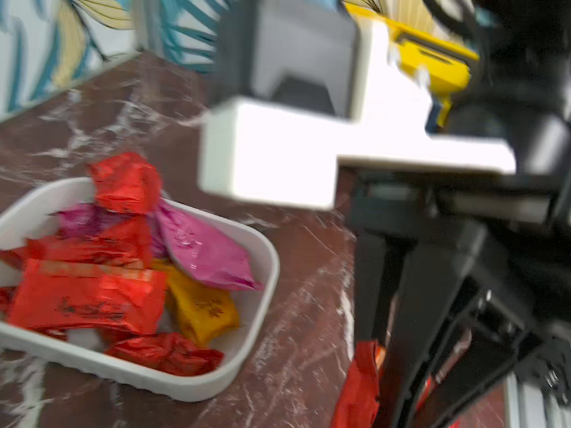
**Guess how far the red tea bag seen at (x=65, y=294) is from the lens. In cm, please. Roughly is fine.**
about 30 centimeters

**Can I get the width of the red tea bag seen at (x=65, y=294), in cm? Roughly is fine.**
about 5 centimeters

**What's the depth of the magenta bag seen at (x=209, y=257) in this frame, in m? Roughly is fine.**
about 0.36 meters

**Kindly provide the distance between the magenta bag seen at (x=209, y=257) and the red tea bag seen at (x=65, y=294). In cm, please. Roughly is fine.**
about 12 centimeters

